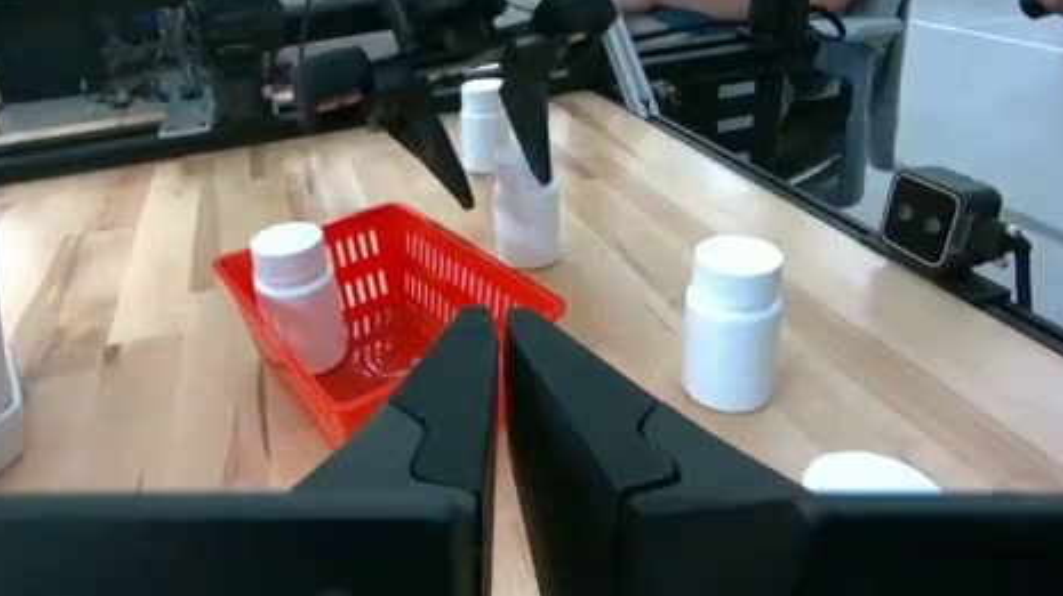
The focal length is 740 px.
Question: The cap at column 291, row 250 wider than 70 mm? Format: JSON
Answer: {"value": false}

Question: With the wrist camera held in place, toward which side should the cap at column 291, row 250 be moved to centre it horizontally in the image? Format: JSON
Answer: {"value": "right"}

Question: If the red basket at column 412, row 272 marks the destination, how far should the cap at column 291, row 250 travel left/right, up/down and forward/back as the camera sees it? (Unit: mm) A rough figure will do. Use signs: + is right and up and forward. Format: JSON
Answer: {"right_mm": 57, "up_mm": -16, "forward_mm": 59}

